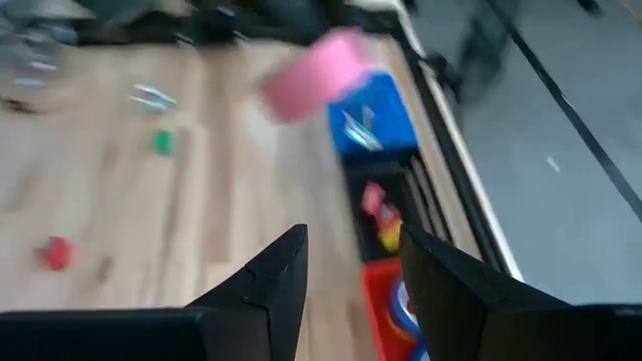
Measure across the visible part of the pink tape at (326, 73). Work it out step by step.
Real size ~ 2.7 cm
Edge pixels: (304, 53), (335, 100)
Size in the image = sqrt((335 - 304)**2 + (100 - 53)**2) = 56 px
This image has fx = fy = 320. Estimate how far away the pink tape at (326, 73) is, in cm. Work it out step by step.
Distance from the camera = focal length * real size / size in the image = 320 * 2.7 / 56 = 15.4 cm
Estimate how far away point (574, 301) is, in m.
1.233
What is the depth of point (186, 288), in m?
0.386
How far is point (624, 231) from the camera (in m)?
1.422
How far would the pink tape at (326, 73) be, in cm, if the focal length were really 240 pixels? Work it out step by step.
Distance from the camera = focal length * real size / size in the image = 240 * 2.7 / 56 = 11.6 cm
